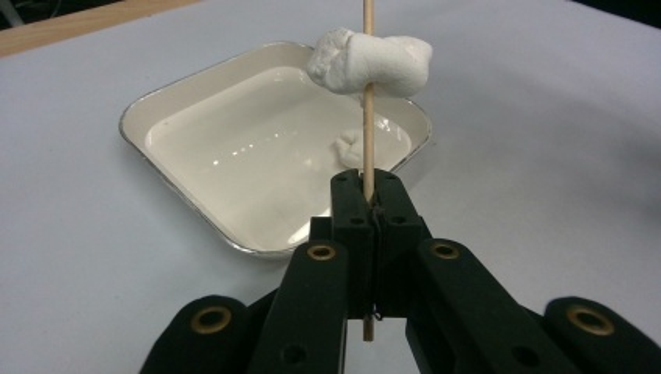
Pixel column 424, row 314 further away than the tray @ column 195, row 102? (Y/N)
N.

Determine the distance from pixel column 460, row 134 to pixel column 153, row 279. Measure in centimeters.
~20.9 cm

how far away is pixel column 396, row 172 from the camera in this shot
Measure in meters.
0.212 m or so.

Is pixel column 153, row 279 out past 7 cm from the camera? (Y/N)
Y.

